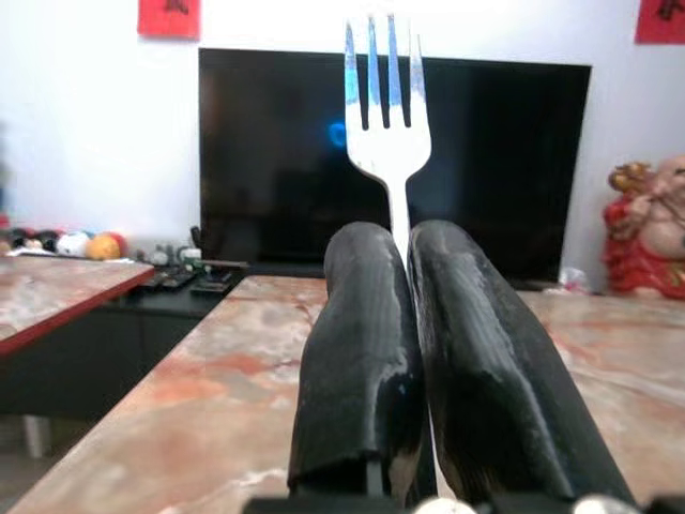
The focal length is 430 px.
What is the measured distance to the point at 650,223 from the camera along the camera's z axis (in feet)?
3.88

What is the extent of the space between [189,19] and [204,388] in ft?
4.29

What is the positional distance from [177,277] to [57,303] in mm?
693

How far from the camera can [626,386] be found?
48.8 cm

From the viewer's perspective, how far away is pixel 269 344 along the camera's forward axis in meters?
0.55

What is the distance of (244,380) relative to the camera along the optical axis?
45.8 centimetres

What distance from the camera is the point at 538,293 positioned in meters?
0.87

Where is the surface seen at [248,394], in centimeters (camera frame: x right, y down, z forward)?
(-9.4, 14.5, 43.1)

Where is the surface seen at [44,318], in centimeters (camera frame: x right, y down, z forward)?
(-39.3, 9.1, 56.5)

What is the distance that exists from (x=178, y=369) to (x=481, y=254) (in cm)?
46.1

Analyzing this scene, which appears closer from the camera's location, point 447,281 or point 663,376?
point 447,281

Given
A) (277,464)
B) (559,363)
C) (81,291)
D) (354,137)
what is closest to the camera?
(559,363)

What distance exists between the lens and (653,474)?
34.3 centimetres

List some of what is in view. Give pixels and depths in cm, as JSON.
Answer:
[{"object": "silver metal fork", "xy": [389, 149], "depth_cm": 11.9}]

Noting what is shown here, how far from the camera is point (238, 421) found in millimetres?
387

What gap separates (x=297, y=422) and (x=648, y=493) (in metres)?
0.38

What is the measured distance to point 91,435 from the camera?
35.7 centimetres

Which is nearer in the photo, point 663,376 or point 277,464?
point 277,464
